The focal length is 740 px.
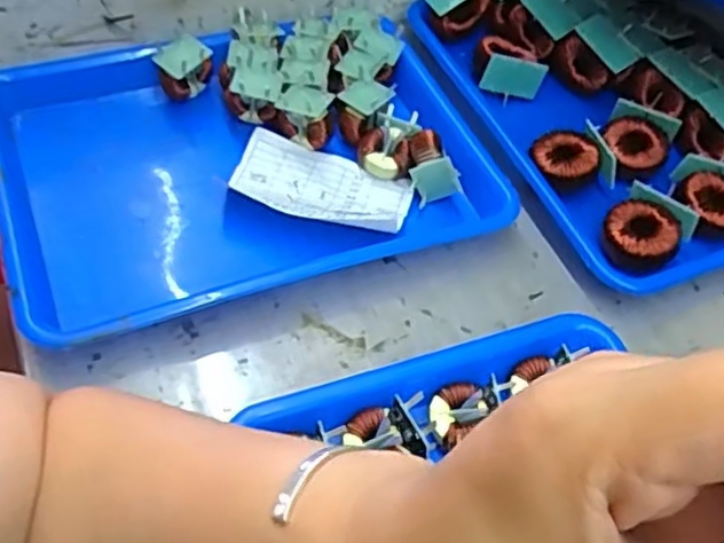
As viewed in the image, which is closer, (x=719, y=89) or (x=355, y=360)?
(x=355, y=360)

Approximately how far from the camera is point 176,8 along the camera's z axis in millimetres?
594

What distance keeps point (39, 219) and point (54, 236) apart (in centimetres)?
1.4

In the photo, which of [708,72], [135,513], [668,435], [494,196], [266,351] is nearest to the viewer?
[668,435]

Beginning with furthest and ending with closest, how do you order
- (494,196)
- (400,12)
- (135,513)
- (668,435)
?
(400,12) → (494,196) → (135,513) → (668,435)

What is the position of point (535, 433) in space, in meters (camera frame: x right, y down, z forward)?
(0.032, 0.030, 0.137)

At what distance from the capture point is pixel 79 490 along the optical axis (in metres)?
0.270

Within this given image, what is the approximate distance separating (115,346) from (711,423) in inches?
15.32

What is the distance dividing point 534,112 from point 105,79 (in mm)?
350

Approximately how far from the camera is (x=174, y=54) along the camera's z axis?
21.90 inches

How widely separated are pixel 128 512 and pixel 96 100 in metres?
0.410

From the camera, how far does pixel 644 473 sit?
12.6cm

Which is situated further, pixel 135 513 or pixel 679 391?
pixel 135 513

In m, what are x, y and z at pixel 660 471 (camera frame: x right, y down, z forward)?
(0.049, 0.033, 0.125)

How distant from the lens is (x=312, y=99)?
53.6 cm

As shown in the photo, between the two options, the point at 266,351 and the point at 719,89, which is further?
the point at 719,89

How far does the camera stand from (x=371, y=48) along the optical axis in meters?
0.589

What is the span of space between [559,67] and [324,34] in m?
0.200

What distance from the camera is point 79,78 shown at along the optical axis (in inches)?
22.53

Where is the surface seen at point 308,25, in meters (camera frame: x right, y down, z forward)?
(-0.042, -0.195, 0.591)

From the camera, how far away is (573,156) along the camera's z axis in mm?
551

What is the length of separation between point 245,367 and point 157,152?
7.85 inches

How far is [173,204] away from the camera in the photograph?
0.516m
